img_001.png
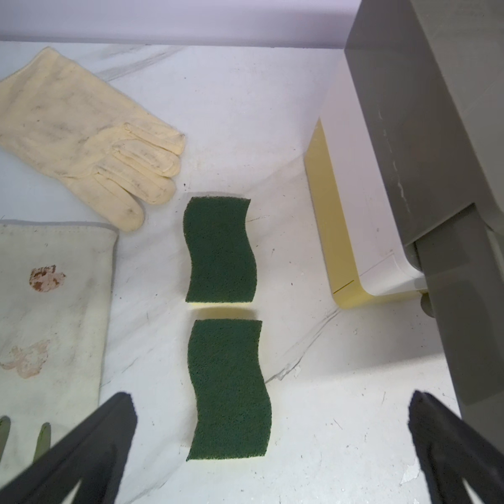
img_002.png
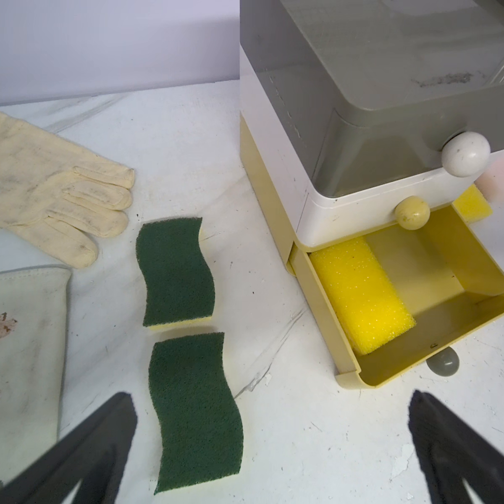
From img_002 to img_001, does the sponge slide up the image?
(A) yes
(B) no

(B) no

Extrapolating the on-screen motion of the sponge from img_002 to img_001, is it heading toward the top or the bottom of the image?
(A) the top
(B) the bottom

(B) the bottom

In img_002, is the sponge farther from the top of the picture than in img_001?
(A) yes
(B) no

(B) no

